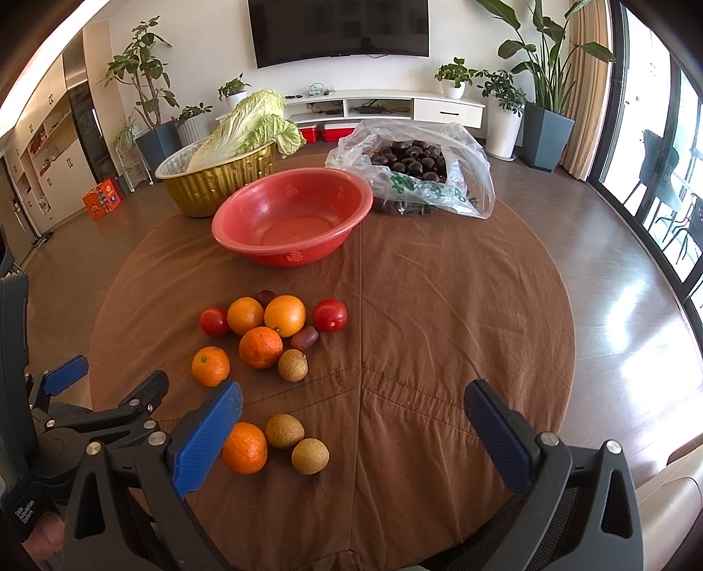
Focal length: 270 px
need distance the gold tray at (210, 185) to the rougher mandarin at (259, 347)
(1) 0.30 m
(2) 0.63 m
(1)

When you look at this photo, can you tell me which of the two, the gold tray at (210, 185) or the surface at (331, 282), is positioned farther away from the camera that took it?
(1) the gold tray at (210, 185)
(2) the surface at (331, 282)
(1)

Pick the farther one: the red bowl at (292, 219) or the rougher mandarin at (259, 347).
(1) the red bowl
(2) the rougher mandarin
(1)

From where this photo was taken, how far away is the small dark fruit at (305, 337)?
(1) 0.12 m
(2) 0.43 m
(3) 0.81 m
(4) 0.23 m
(4)

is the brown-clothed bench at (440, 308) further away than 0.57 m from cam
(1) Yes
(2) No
(2)

